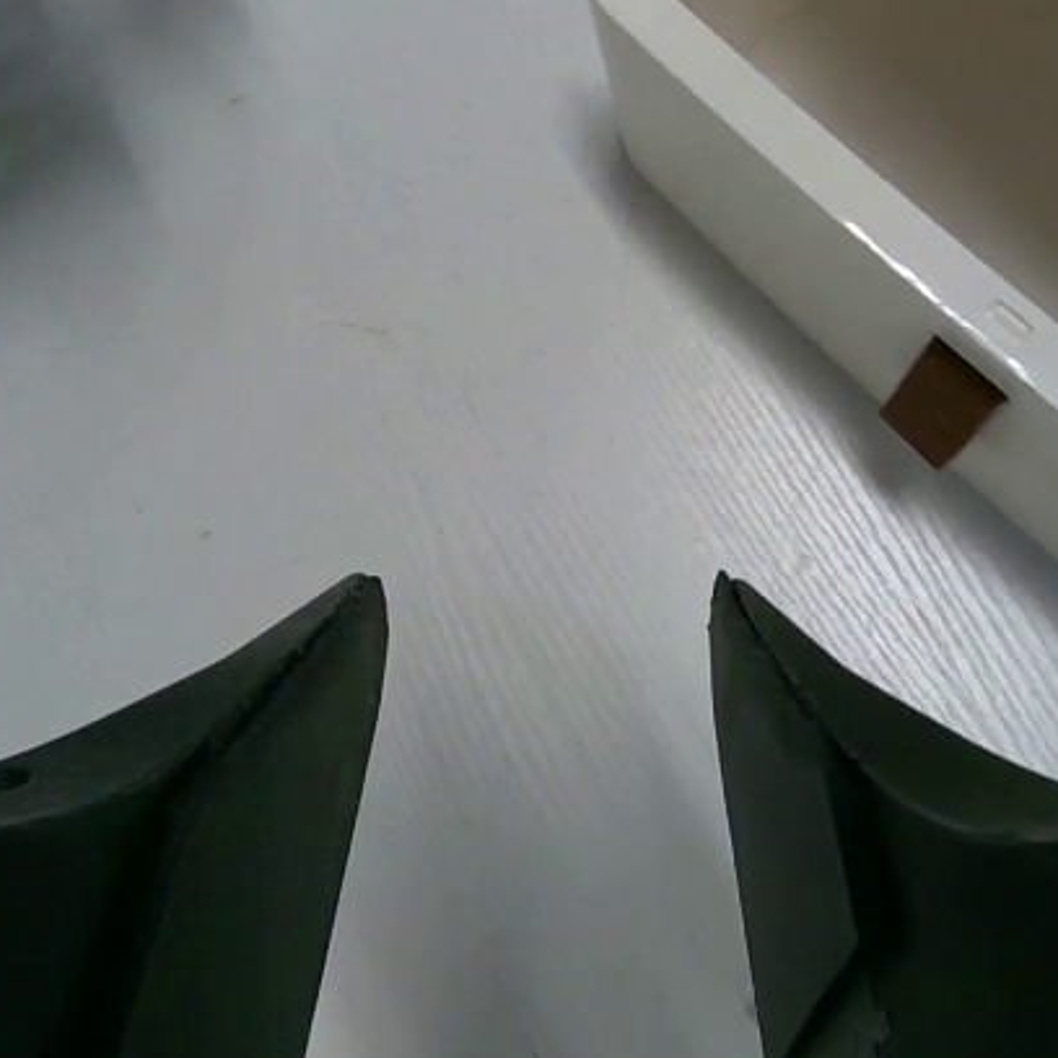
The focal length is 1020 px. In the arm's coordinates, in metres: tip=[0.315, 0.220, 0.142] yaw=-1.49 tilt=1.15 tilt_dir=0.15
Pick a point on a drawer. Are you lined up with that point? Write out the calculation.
Drawer: at (932, 136)
Where the gripper would land, going straight down: (633, 672)
Offset right in the picture ~ 0.087 m
Offset up in the picture ~ 0.149 m
Picture right, in the arm's axes = (cos(yaw), sin(yaw)) = (cos(-1.49), sin(-1.49)) = (0.081, -0.997)
Picture up, in the arm's axes = (-sin(yaw), cos(yaw)) = (0.997, 0.081)
Move = offset right * picture right + offset up * picture up = 0.087 * (0.081, -0.997) + 0.149 * (0.997, 0.081) = (0.156, -0.075) m
New position = tip + move = (0.315, 0.220) + (0.156, -0.075) = (0.471, 0.145) m
Distance to move = sqrt(0.156**2 + (-0.075)**2) = 0.173 m
Lined up (within 0.02 m)? 0.173 >= 0.02, so no
